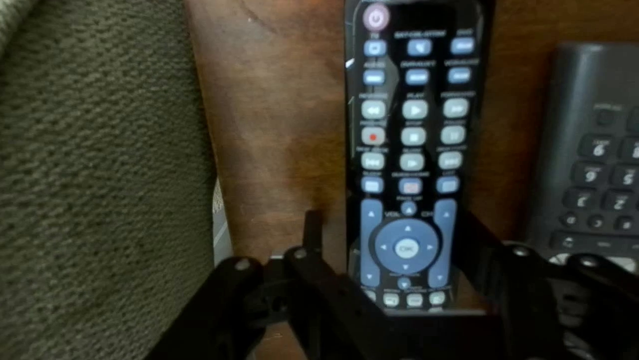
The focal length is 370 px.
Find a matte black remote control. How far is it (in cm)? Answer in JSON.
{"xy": [416, 40], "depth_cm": 11.8}
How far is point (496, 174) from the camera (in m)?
0.162
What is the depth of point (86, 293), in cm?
11.0
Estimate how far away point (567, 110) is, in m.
0.130
